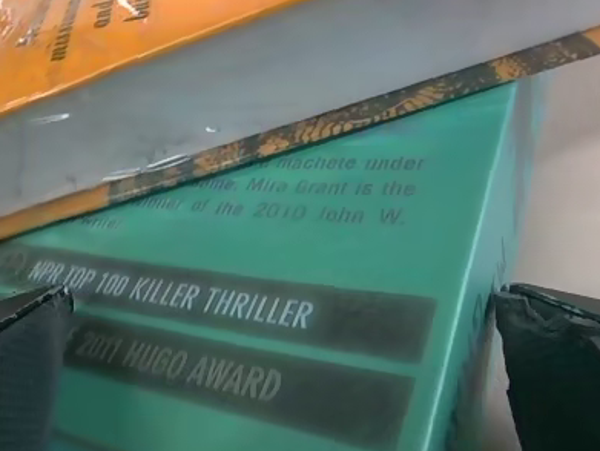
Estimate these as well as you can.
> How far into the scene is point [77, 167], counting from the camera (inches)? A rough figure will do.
It's 5 inches away.
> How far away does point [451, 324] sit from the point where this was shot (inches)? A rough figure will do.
Looks like 4 inches.
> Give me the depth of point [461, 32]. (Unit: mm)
That's 109 millimeters.
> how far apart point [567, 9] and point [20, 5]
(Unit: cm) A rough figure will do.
About 12 centimeters.
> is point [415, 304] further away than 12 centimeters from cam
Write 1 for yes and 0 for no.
0
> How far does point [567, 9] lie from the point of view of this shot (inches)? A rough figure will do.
That's 4 inches.
